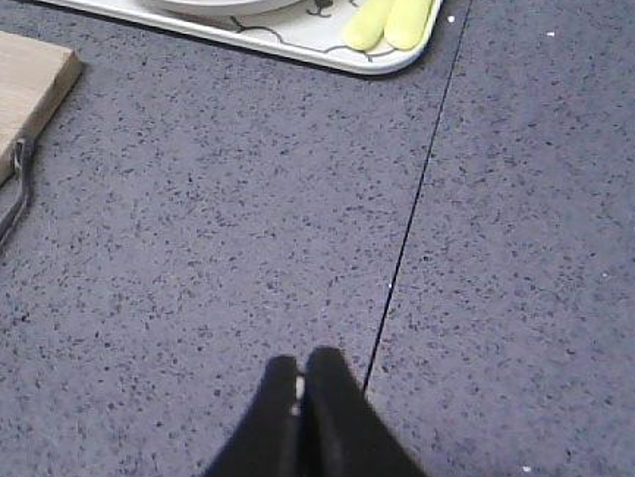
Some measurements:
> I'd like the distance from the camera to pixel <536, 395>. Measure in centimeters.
32.7
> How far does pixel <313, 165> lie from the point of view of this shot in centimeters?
39.1
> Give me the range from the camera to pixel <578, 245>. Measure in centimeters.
36.4
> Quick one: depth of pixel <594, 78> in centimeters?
41.7
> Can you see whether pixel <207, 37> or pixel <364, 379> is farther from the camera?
pixel <207, 37>
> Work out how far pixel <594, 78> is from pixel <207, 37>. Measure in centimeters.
22.6
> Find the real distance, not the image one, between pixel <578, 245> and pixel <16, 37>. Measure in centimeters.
33.5
